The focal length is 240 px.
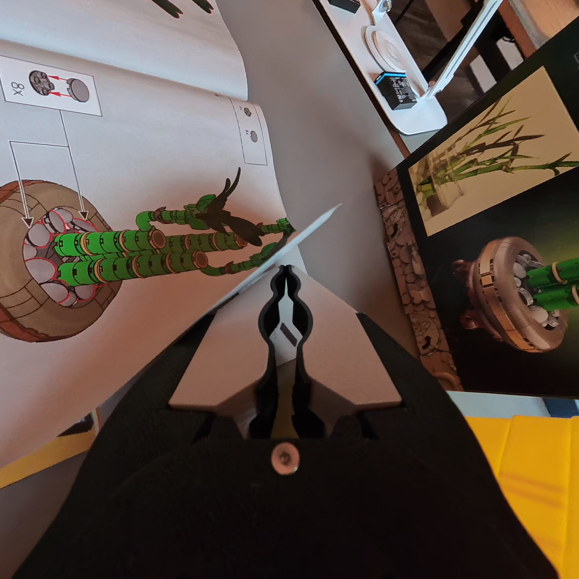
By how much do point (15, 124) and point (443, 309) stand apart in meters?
0.267

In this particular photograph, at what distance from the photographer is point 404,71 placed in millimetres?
324

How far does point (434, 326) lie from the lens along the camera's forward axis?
187 millimetres

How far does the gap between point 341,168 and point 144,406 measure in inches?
8.94

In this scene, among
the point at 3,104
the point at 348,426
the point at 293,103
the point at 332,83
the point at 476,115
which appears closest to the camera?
the point at 348,426

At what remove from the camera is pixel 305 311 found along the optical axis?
99 mm

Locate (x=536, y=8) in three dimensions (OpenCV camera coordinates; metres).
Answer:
(0.183, -0.209, 0.181)

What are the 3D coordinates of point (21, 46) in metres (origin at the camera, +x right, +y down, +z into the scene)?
(-0.135, -0.122, 0.122)

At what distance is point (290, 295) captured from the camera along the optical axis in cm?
12.7

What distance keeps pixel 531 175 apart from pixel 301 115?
0.173 m

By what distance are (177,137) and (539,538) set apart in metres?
0.264

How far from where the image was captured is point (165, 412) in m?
0.063

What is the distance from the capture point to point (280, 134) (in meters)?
0.194

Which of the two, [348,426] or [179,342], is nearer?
[348,426]

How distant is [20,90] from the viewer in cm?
11.7

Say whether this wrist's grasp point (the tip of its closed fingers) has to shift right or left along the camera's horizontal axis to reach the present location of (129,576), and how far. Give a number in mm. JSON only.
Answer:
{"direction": "left", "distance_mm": 23}

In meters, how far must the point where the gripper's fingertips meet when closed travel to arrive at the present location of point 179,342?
0.084

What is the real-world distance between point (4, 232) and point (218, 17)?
0.227m

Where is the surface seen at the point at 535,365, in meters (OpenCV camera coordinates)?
(0.141, 0.044, 0.139)

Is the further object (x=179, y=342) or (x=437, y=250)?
(x=437, y=250)

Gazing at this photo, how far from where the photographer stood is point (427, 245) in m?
0.190

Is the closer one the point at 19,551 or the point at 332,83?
the point at 19,551

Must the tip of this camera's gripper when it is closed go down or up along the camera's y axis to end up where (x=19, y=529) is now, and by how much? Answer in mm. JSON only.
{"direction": "down", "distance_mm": 94}

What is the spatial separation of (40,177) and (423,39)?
4.156 metres

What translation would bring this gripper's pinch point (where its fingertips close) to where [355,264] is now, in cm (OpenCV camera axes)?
(5.5, -0.7, 4.3)

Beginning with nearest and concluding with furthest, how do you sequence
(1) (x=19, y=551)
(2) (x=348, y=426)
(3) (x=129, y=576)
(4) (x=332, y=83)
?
1. (3) (x=129, y=576)
2. (2) (x=348, y=426)
3. (1) (x=19, y=551)
4. (4) (x=332, y=83)

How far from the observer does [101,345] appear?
4.17 inches
